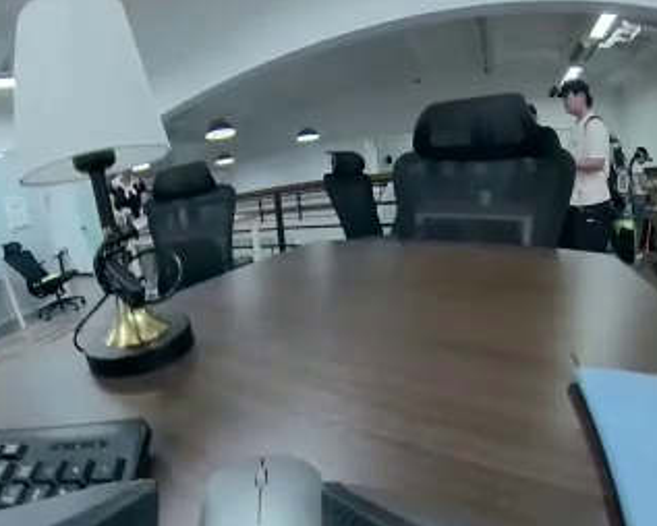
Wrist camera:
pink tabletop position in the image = no pink tabletop in view
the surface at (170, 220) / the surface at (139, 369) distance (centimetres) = 151.2
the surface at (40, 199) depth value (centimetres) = 350.8
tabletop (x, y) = (446, 361)
